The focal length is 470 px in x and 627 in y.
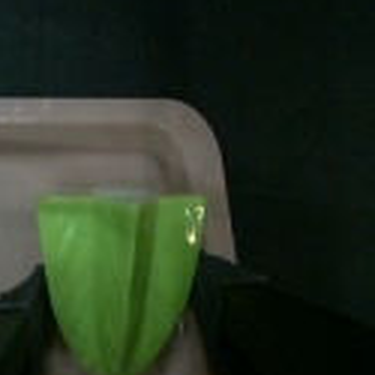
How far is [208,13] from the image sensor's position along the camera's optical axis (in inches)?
6.55

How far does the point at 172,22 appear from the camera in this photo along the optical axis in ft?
0.533

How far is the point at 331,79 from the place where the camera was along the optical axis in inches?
6.92

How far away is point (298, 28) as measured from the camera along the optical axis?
17.5 cm

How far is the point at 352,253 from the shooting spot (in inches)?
6.70

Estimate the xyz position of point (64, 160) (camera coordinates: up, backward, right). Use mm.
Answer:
(6, -144, -39)

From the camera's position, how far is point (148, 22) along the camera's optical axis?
0.526ft

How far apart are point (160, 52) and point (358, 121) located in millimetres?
72

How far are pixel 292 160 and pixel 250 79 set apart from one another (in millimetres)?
25

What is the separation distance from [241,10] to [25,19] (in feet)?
0.243

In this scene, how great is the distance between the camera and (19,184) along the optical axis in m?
0.140

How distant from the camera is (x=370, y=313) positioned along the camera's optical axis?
16.9cm

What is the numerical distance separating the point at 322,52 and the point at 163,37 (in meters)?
0.057

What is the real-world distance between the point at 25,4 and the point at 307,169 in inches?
4.08

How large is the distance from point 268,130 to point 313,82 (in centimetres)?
2.2

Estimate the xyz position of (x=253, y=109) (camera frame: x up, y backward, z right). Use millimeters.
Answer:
(20, -167, 22)

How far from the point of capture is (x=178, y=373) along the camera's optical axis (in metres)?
0.144

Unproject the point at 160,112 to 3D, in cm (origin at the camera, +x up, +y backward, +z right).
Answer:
(1.7, -14.7, -0.9)
